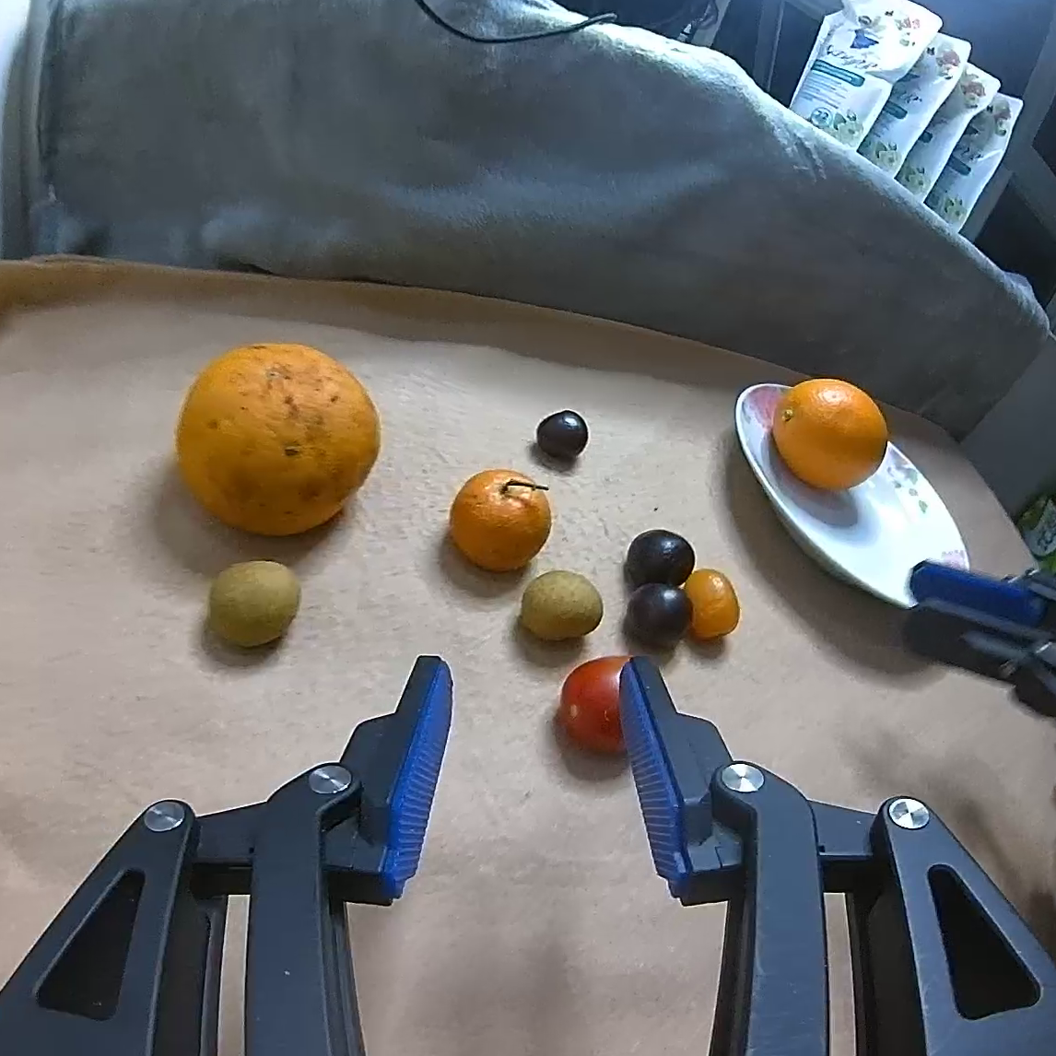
- Towing the red tomato seen at (x=592, y=703) and the lone dark round fruit seen at (x=562, y=433) away from the lens together, is the lone dark round fruit seen at (x=562, y=433) the trailing one?
[a] no [b] yes
- a
- Someone faces the lens and wants the red tomato seen at (x=592, y=703). Starting from the small green-brown fruit seen at (x=252, y=603), which way should they reach, their left or right?
[a] left [b] right
- a
- Reading the photo row by row from the top, which of the lone dark round fruit seen at (x=562, y=433) or the red tomato seen at (x=592, y=703) would you reach first?
[a] the lone dark round fruit [b] the red tomato
- a
- Counting items across the picture from one side, which side, left or right, should you count from for the small green-brown fruit seen at (x=252, y=603) to be counted after the red tomato seen at (x=592, y=703)?
[a] right [b] left
- a
- Does the part of the tan fleece cloth seen at (x=86, y=743) fall inside the left half of the frame?
[a] no [b] yes
- b
